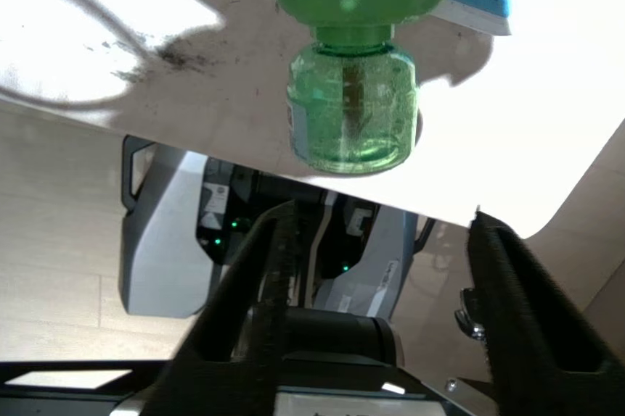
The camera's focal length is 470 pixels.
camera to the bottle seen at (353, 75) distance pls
It's 0.139 m away.
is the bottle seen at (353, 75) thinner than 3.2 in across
yep
